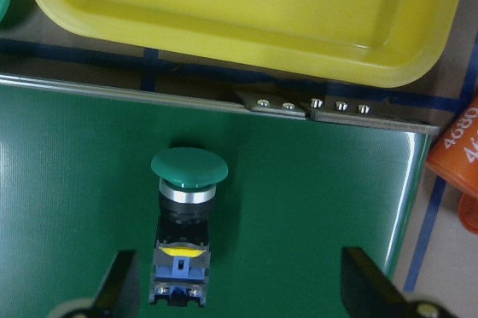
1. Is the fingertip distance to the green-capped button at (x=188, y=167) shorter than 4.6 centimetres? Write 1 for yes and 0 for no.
0
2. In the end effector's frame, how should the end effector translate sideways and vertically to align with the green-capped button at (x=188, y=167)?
left by 2.2 centimetres / up by 2.8 centimetres
